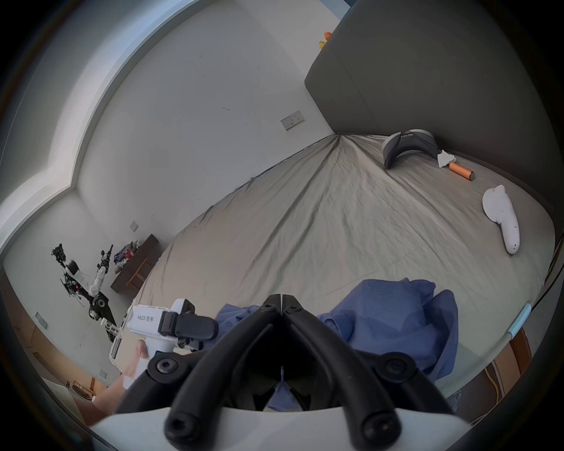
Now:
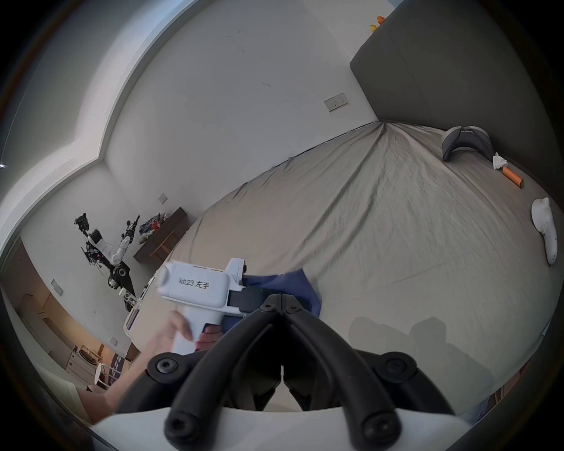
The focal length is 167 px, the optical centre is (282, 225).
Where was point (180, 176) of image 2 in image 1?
[149, 203]
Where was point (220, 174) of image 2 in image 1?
[187, 199]
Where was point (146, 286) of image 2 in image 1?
[125, 316]
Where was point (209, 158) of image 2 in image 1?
[175, 184]
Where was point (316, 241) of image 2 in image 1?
[263, 261]
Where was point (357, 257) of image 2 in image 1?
[294, 273]
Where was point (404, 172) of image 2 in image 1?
[346, 186]
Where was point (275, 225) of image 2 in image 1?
[232, 248]
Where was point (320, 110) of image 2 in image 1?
[277, 130]
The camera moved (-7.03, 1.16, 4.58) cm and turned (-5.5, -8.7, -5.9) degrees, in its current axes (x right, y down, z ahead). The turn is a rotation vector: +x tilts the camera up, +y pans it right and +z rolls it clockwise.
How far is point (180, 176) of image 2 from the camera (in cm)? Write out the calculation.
In image 1: (149, 203)
Lens distortion: too large to triangulate
Estimated depth ≈ 158.7 cm
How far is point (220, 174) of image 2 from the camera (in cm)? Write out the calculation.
In image 1: (187, 199)
Lens distortion: too large to triangulate
Estimated depth ≈ 153.0 cm
